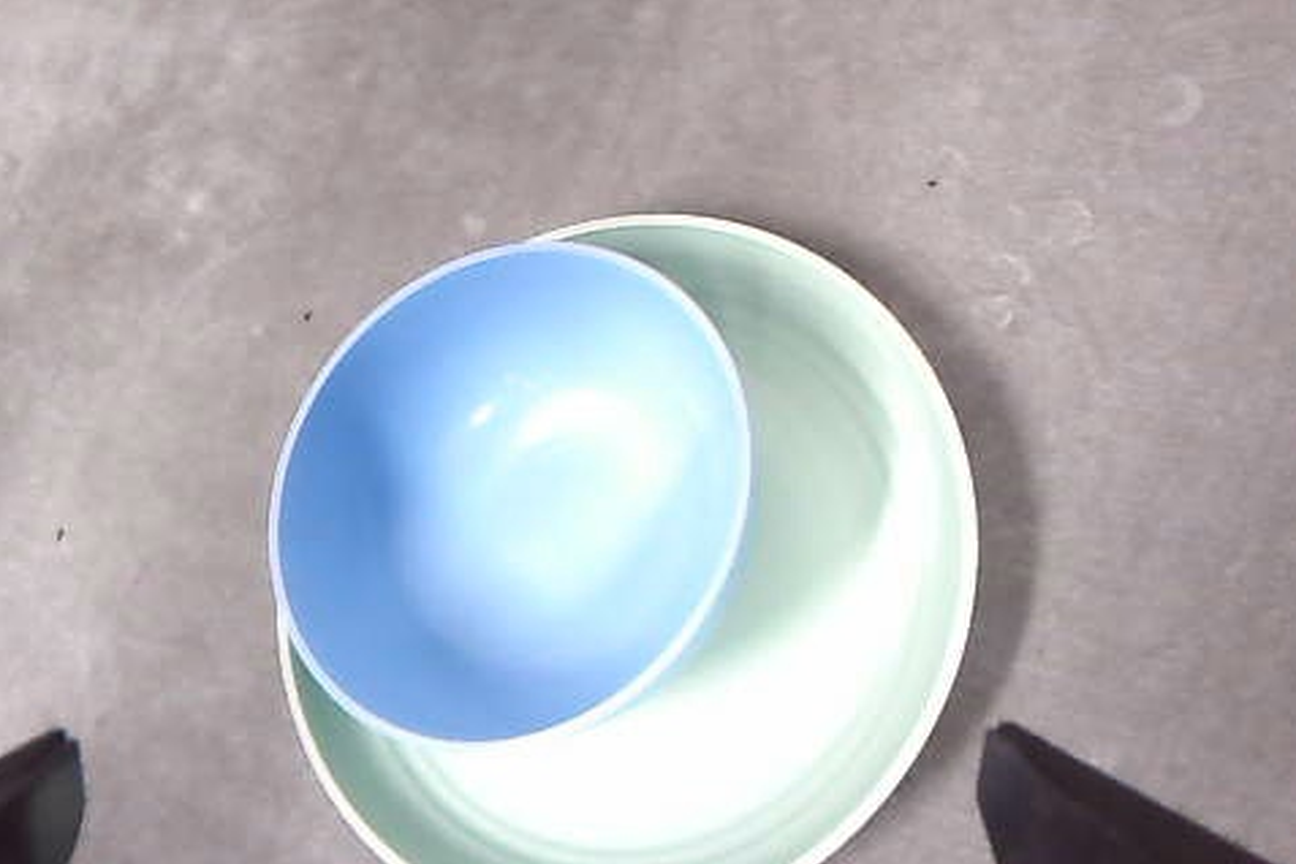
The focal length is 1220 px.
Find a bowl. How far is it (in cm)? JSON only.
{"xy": [512, 490], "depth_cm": 37.3}
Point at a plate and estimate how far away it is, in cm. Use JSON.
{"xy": [835, 721], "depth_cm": 31.3}
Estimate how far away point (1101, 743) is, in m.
0.29
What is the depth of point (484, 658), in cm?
34.4
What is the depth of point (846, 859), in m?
0.31
